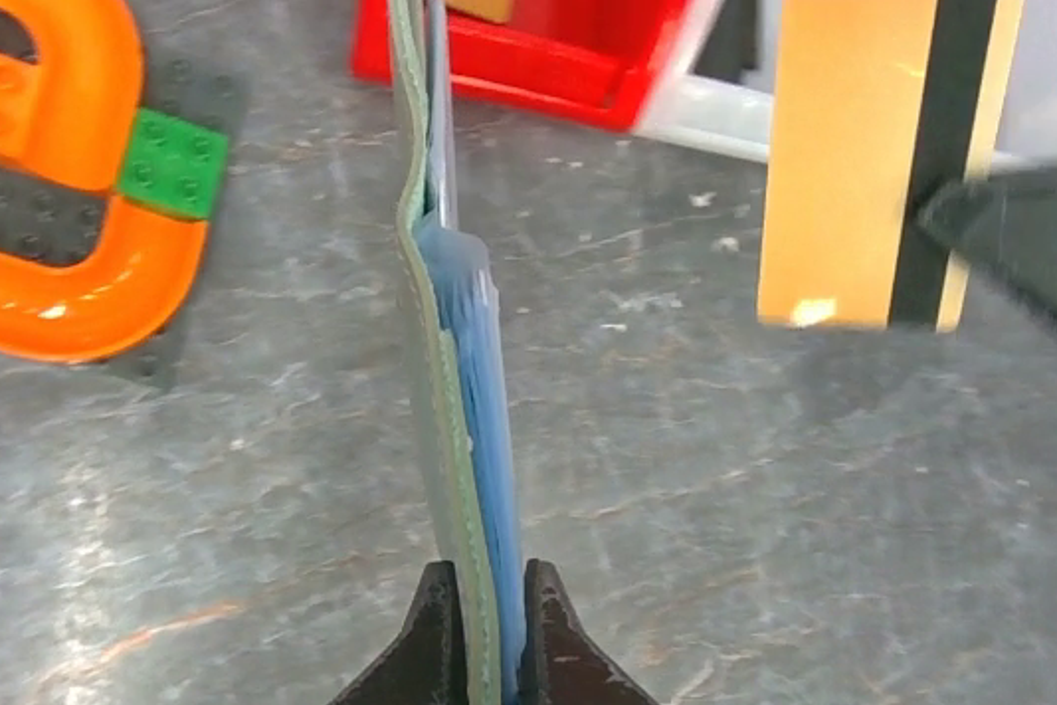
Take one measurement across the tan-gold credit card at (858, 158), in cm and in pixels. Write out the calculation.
Physical size ≈ 5.3 cm
Edge pixels: (770, 153), (985, 167)
Size in pixels = √((985 - 770)² + (167 - 153)²) = 215 px
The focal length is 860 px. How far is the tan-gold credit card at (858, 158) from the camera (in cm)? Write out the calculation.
Distance from the camera = focal length × physical size / size in pixels = 860 × 5.3 / 215 = 21.2 cm
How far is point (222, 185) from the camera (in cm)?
33.6
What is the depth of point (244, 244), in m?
0.34
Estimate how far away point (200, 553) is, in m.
0.34
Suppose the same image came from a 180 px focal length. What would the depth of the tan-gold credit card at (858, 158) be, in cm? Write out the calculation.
Distance from the camera = focal length × physical size / size in pixels = 180 × 5.3 / 215 = 4.4 cm
